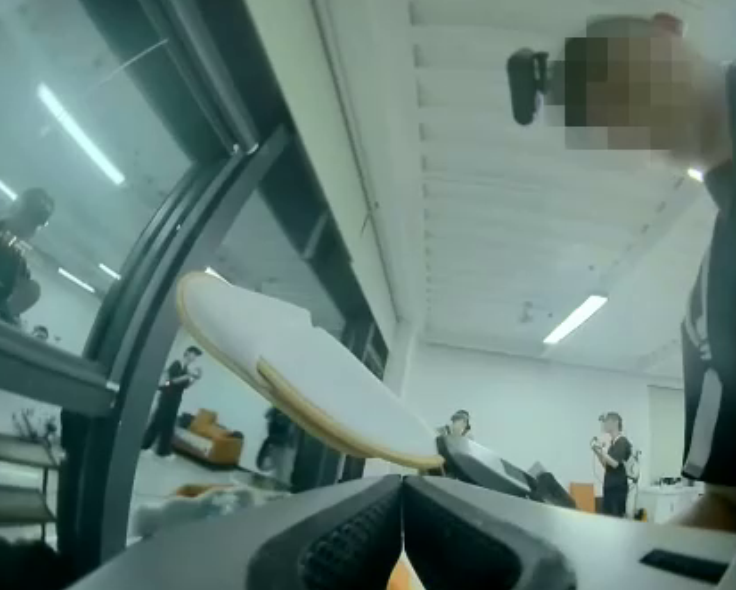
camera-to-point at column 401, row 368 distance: 10 feet
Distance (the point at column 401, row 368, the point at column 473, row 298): 4 feet
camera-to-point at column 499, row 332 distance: 11 feet
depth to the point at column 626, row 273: 6 feet
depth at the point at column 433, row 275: 9 feet
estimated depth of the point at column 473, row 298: 10 feet
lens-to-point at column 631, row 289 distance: 7 feet
